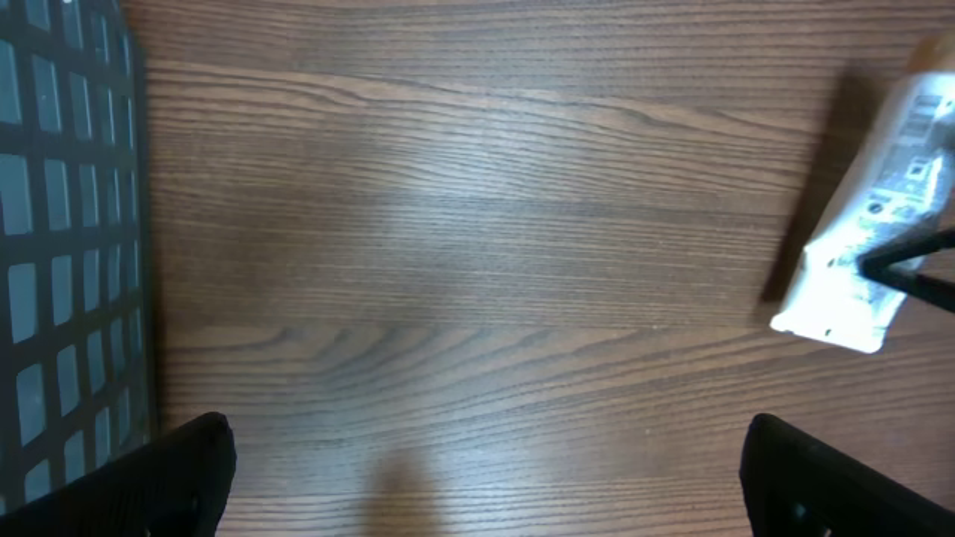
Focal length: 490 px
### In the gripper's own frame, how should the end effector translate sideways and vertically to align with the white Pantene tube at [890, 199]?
Shift 27.4 cm right and 2.6 cm down.

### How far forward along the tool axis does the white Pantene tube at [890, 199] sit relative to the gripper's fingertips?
Looks like 23.8 cm.

